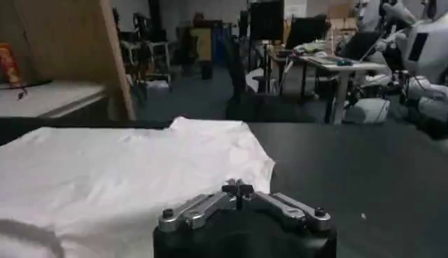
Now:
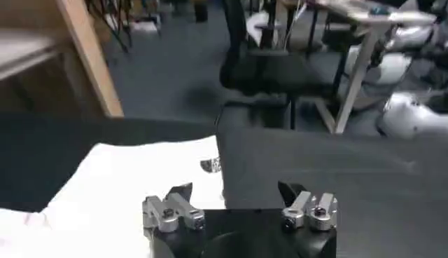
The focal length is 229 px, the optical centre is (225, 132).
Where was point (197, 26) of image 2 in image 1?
[203, 83]
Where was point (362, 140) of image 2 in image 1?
[311, 124]
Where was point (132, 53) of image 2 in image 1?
[147, 105]
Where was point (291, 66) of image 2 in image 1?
[283, 107]
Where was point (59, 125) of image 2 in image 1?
[131, 124]
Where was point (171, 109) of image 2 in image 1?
hidden
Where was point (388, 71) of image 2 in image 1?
[370, 113]
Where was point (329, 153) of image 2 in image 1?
[290, 129]
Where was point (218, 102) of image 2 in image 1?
hidden
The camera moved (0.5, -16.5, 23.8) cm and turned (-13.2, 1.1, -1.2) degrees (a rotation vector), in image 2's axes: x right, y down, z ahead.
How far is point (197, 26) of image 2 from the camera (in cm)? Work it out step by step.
Match in image 1: (203, 83)
Lens distortion: small
Without the rotation = (203, 83) rotated by (13.2, -1.1, 1.2) degrees = (198, 23)
Disparity in y = 23 − 26 = -3 px, too small to triangulate
Depth ≈ 444.1 cm
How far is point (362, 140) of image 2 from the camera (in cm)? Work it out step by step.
Match in image 1: (311, 124)
Lens distortion: small
Without the rotation = (311, 124) rotated by (13.2, -1.1, 1.2) degrees = (310, 72)
Disparity in y = 72 − 140 = -68 px
Pixels from centre = 72 − 132 = -60 px
Depth = (focal length × move down − pixels from centre × move ahead) ÷ disparity = (229 × (-16.5) − (-60) × 23.8) ÷ (-68) = (-3778.5 − (-1428)) ÷ (-68) = -2350.5 ÷ (-68) = 34.6 cm
